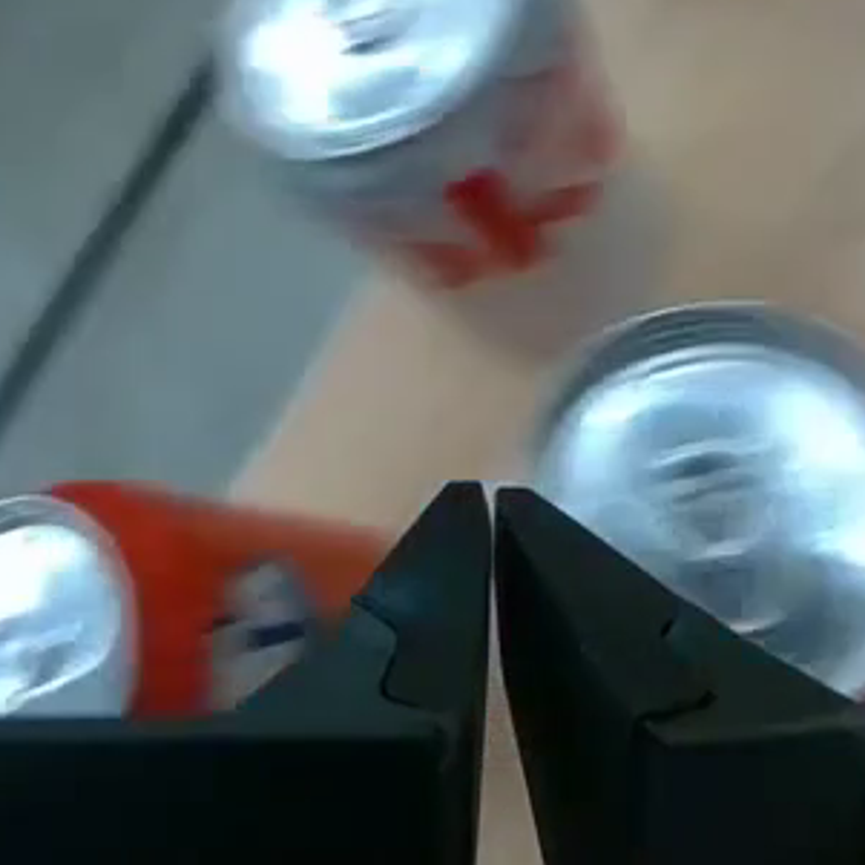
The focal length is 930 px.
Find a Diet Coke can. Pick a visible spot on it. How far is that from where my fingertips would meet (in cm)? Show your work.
Where the fingertips would meet: pixel (491, 524), depth ≈ 11.0 cm
Diet Coke can: pixel (412, 81), depth ≈ 15.1 cm
Forward = object depth - fingertip depth = 15.1 - 11.0 = 4.1 cm
Right of the fingertips ≈ -0.9 cm
Down from the fingertips ≈ -6.5 cm
Distance = √(forward² + right² + down²) = √(4.1² + (-0.9)² + (-6.5)²) = 7.7 cm
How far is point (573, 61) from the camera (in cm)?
16.1
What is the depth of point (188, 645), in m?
0.158
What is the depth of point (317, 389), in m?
0.287
